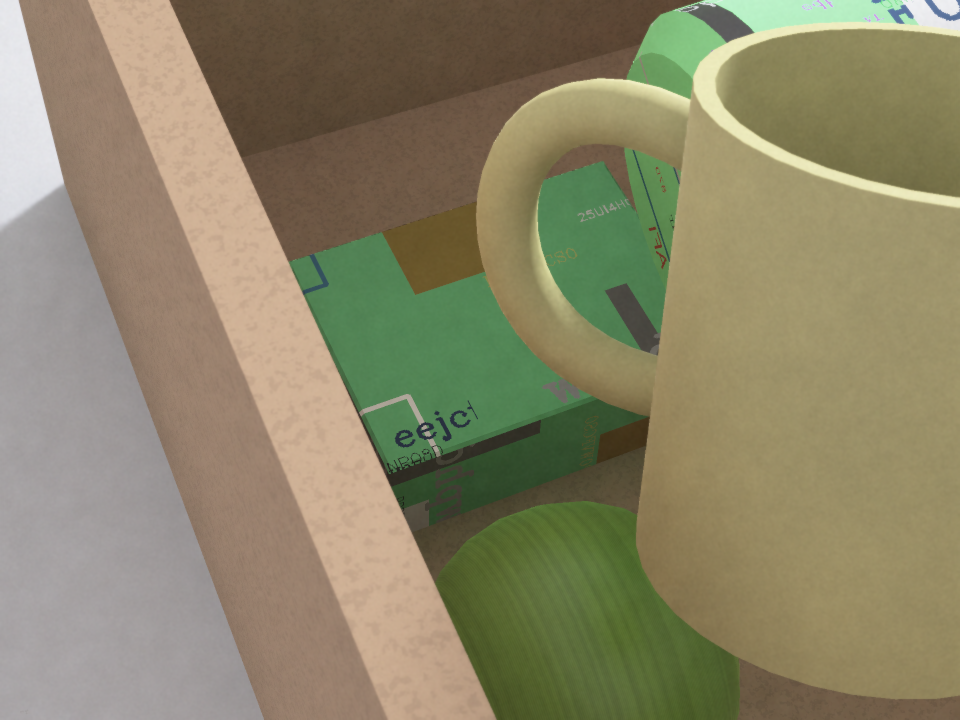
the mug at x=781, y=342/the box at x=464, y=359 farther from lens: the box
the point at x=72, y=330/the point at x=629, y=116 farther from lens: the point at x=72, y=330
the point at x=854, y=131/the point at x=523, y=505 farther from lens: the point at x=523, y=505
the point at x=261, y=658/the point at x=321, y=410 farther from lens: the point at x=261, y=658
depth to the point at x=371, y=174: 47.2 cm
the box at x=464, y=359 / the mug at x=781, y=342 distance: 17.5 cm
